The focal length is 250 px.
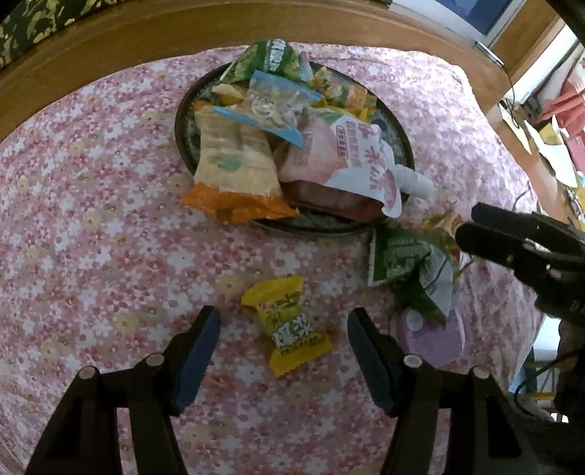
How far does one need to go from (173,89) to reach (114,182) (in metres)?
0.088

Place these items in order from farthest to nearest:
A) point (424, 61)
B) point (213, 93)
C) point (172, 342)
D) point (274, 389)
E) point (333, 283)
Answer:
point (424, 61) → point (213, 93) → point (333, 283) → point (274, 389) → point (172, 342)

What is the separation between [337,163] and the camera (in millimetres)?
126

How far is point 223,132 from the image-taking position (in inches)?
4.70

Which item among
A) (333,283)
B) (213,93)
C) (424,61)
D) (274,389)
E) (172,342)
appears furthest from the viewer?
(424,61)

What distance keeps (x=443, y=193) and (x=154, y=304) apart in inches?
9.05

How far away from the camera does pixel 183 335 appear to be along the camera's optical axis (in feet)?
0.283

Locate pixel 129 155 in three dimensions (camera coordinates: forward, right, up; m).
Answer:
(0.133, -0.107, 0.056)

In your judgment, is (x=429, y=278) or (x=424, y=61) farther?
(x=424, y=61)

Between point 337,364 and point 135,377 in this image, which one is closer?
point 135,377

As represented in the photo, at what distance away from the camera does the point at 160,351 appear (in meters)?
0.101

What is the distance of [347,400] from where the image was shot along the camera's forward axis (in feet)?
0.373

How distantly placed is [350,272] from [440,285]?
5.4 centimetres

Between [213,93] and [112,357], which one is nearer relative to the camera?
[112,357]

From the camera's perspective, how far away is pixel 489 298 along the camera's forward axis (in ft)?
0.523

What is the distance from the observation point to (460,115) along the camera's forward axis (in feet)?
0.853

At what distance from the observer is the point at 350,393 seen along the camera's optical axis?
11.6cm

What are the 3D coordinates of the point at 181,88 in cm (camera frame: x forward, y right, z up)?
(15.6, -8.6, 11.8)

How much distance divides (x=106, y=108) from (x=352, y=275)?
21.4 centimetres

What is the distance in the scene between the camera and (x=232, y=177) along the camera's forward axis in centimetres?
10.2

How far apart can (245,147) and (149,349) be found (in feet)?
0.370

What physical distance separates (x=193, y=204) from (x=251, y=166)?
0.032m

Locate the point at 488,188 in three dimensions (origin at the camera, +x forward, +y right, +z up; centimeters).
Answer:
(20.8, 21.7, 5.5)
